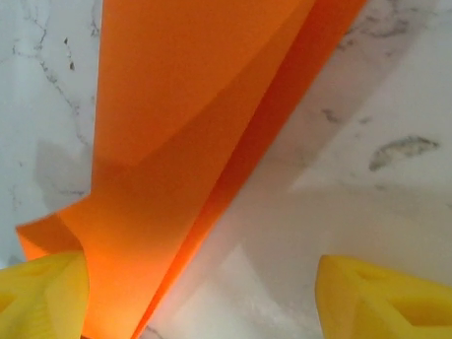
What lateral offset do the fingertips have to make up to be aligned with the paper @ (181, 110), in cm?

Left: 0.7 centimeters

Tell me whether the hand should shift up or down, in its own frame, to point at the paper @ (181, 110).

Up

